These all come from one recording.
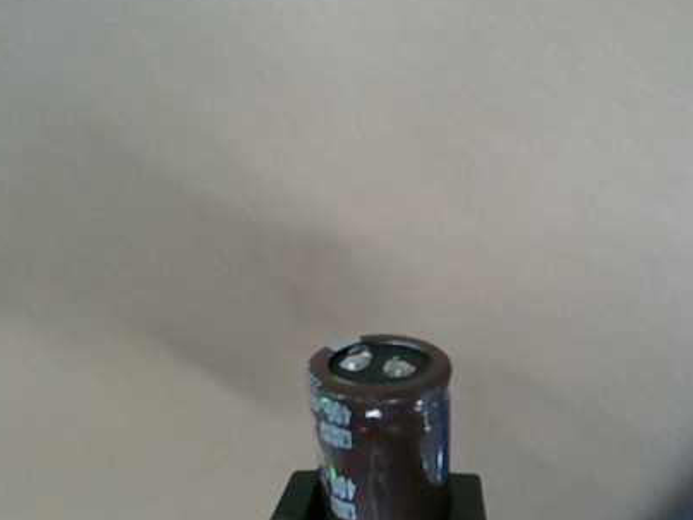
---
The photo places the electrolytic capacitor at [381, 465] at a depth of 126 mm.
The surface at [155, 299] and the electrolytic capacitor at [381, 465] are 123 mm apart.
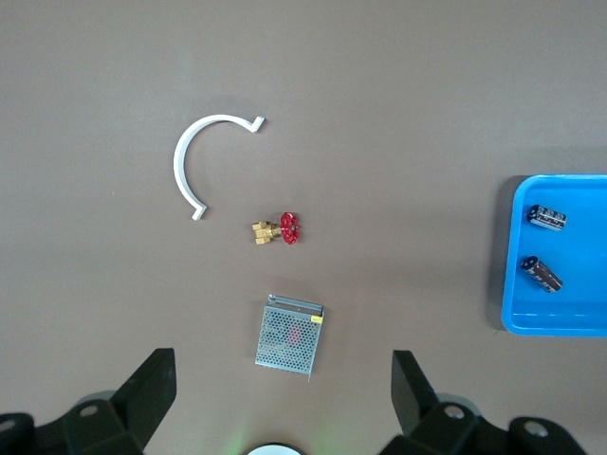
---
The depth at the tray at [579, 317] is 615 mm.
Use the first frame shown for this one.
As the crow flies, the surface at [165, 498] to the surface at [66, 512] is 38 mm.
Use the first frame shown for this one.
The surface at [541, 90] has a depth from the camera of 190 mm.
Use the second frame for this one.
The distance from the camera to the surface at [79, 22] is 581 mm.
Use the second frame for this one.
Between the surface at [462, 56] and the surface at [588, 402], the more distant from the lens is the surface at [588, 402].
